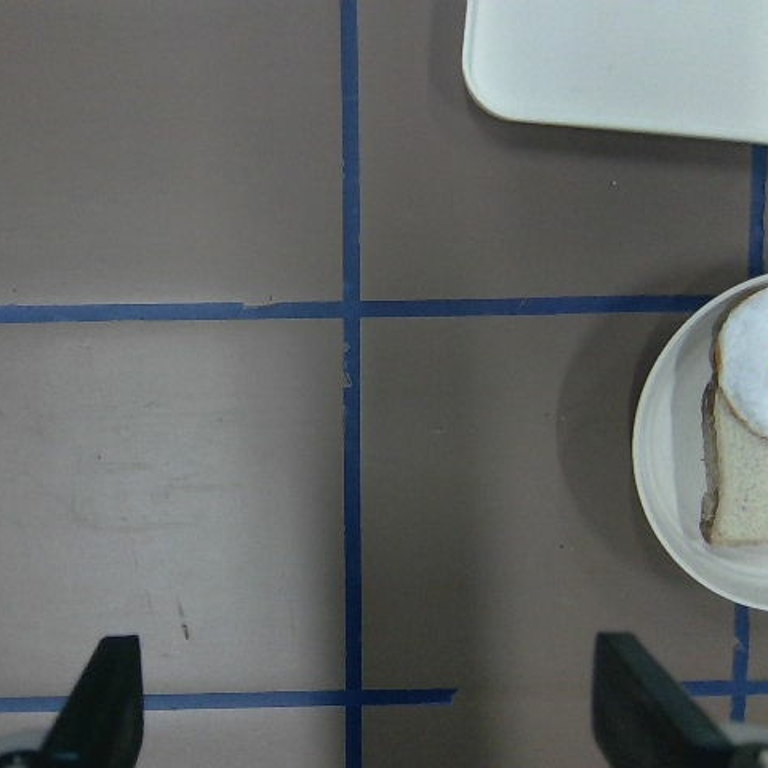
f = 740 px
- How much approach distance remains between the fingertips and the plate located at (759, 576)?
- Estimated 10.9 inches.
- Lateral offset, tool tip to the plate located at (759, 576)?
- Something like 10.3 inches right.
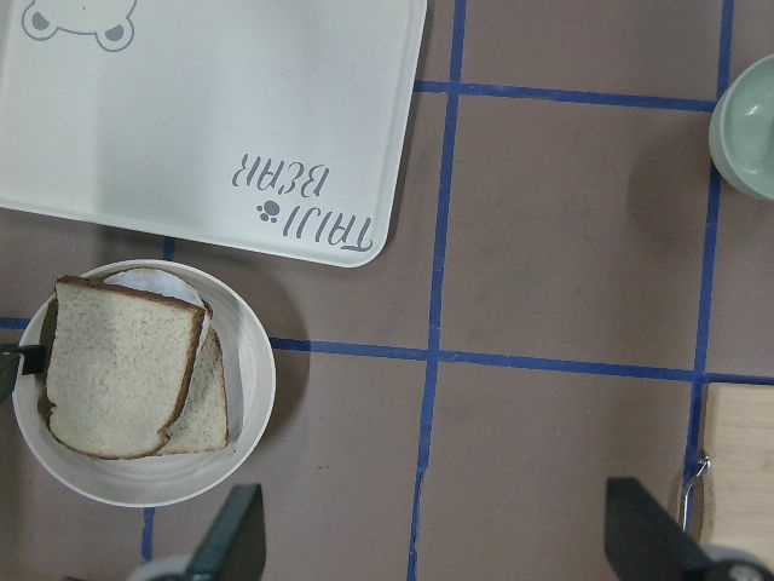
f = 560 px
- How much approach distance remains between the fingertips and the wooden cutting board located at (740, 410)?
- Estimated 12.5 inches.
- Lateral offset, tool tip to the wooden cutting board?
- Something like 11.5 inches right.
